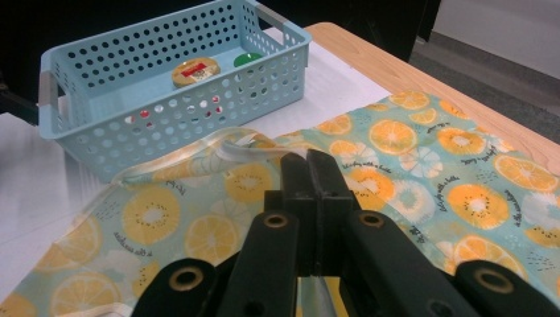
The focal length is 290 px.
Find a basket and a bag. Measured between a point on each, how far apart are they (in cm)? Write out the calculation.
Basket: at (165, 112), depth ~ 29.4 cm
Bag: at (410, 164), depth ~ 29.6 cm
Offset in the image plane ~ 25.7 cm
Depth offset = 29.6 - 29.4 = 0.2 cm
Straight-line distance = sqrt(offset in the image plane**2 + depth offset**2) = sqrt(25.7**2 + 0.2**2) = 25.7 cm
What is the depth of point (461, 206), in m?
0.258
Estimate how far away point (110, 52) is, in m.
0.411
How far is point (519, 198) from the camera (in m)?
0.252
